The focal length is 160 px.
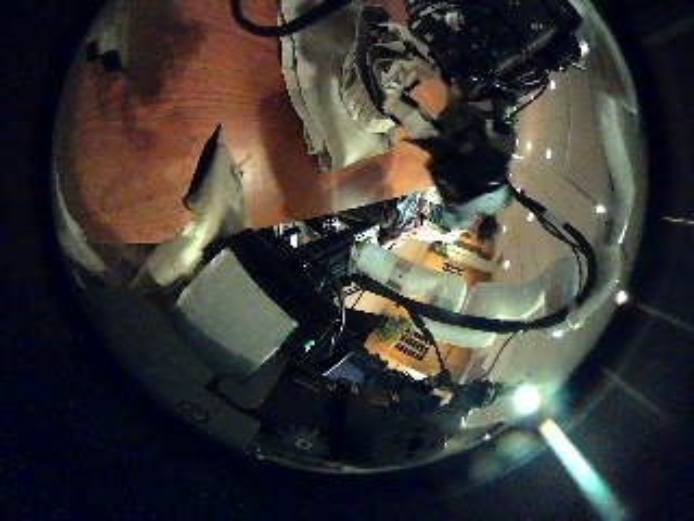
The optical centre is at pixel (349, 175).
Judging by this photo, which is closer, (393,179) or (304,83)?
(304,83)

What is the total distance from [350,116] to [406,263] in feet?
1.295

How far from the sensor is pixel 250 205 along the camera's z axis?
168 millimetres

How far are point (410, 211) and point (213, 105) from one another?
0.994 meters

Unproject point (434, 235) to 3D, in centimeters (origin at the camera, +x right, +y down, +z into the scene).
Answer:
(66.3, 46.4, 114.6)

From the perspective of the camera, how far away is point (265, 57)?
141mm

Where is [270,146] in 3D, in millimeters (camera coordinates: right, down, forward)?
(-90, -33, 174)

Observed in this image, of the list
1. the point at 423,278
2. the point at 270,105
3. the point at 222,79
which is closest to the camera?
the point at 222,79

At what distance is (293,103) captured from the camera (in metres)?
0.174

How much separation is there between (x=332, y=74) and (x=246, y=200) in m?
0.192

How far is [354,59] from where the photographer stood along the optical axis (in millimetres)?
211

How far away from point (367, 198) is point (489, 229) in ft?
3.517

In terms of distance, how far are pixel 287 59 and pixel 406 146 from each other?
0.380 metres

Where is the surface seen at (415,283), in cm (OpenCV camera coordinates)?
(16.6, 27.1, 35.0)

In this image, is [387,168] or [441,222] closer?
[387,168]

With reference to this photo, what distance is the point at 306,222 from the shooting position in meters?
0.435

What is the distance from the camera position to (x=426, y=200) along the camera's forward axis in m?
1.036

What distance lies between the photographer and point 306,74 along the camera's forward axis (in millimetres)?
172

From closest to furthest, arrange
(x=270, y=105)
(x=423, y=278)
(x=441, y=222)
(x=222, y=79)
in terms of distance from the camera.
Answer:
(x=222, y=79) → (x=270, y=105) → (x=423, y=278) → (x=441, y=222)

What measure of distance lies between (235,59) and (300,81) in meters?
0.076

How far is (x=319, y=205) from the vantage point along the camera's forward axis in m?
0.250

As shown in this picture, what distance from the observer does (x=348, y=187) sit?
0.293m

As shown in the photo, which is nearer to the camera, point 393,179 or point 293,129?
point 293,129
